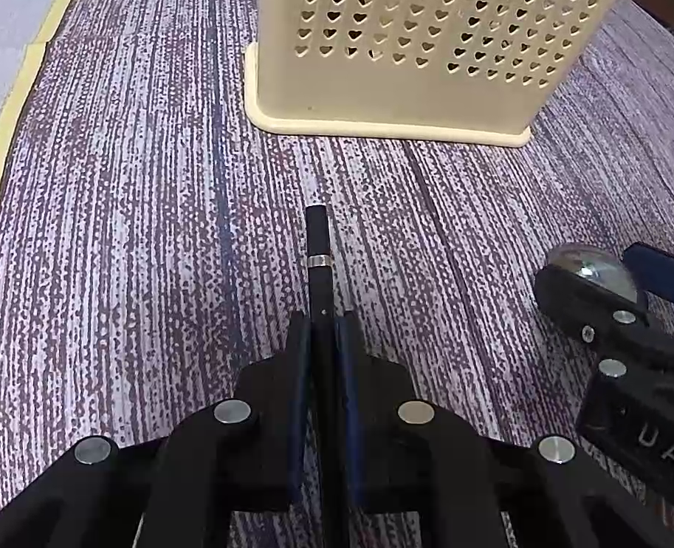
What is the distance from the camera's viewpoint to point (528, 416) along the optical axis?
0.434 feet

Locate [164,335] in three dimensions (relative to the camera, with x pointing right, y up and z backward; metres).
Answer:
(-0.049, -0.019, -0.122)

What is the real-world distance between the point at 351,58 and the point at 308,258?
6.9 centimetres

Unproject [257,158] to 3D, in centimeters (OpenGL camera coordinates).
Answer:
(-2.9, 4.2, -15.9)

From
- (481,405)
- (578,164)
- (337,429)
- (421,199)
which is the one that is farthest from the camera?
(578,164)

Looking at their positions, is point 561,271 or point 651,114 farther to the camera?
point 651,114

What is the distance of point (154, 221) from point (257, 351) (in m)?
0.05

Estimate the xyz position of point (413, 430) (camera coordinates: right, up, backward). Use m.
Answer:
(0.014, -0.029, -0.078)

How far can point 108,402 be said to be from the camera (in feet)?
0.36

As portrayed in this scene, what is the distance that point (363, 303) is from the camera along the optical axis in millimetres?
140

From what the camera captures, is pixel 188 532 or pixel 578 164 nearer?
pixel 188 532

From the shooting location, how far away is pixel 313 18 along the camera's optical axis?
4.89 inches

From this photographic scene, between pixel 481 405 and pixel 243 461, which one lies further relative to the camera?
pixel 481 405

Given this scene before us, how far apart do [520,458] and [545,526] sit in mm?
16

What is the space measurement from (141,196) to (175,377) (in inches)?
2.49

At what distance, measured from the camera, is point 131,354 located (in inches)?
4.62

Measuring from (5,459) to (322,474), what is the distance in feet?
0.29

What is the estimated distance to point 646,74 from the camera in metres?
0.28

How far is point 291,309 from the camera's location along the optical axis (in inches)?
5.31

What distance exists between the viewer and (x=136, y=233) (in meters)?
0.14

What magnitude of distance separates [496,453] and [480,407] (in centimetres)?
5.6

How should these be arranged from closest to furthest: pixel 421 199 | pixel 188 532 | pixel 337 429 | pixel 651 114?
1. pixel 188 532
2. pixel 337 429
3. pixel 421 199
4. pixel 651 114

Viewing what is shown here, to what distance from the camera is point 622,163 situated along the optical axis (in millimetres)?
209
